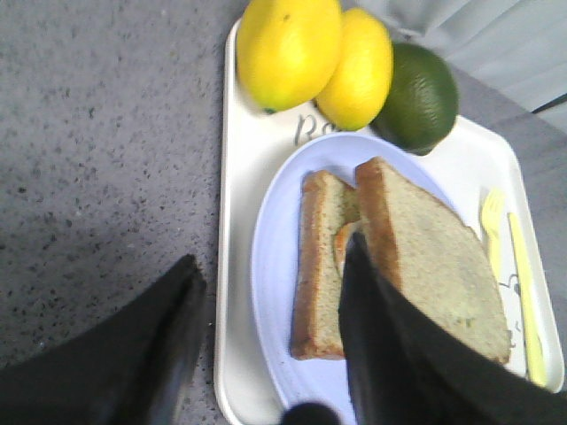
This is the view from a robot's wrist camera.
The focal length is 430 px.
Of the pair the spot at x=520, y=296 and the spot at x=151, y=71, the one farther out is the spot at x=520, y=296.
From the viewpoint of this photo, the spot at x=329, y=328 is 239 mm away.
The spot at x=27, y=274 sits 185 mm from the camera.
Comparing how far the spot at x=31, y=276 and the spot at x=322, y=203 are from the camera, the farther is the spot at x=322, y=203.
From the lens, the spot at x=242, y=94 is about 282 mm away.
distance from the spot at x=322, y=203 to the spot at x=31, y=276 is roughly 156 mm
